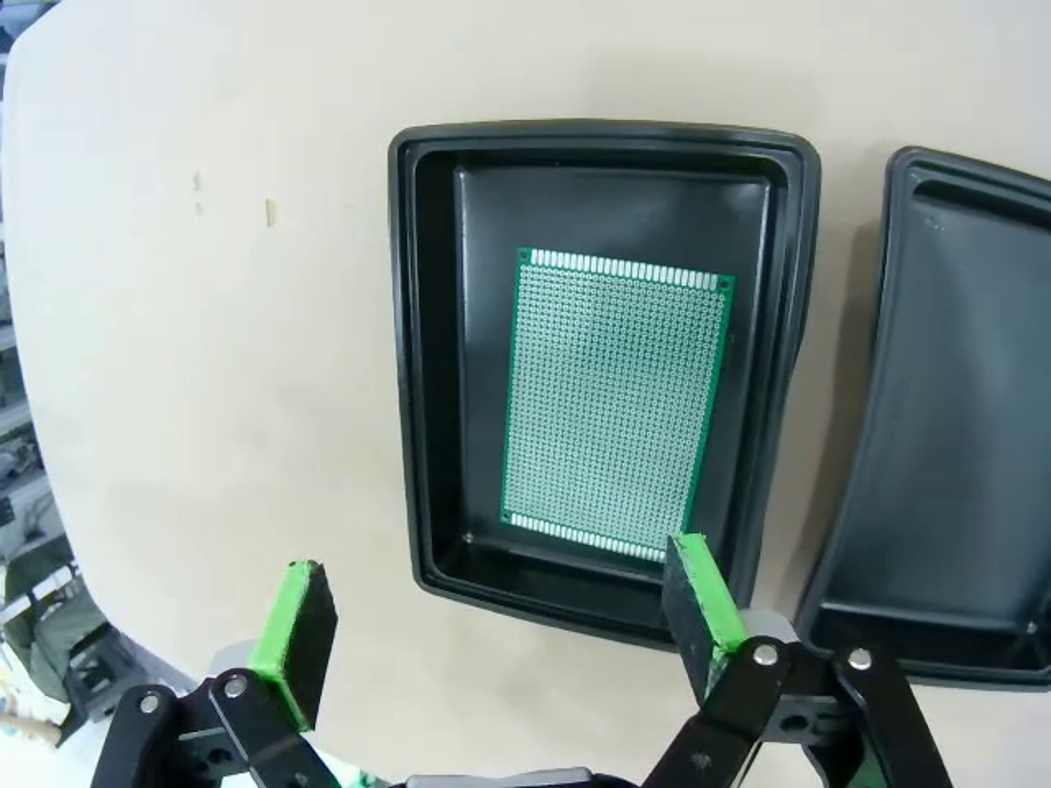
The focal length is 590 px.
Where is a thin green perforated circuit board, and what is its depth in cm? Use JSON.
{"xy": [618, 340], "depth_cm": 21.4}
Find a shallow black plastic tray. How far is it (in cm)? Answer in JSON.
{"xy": [702, 197], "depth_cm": 18.5}
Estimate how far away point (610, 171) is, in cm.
19.3
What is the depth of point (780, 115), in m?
0.169
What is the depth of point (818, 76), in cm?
15.9
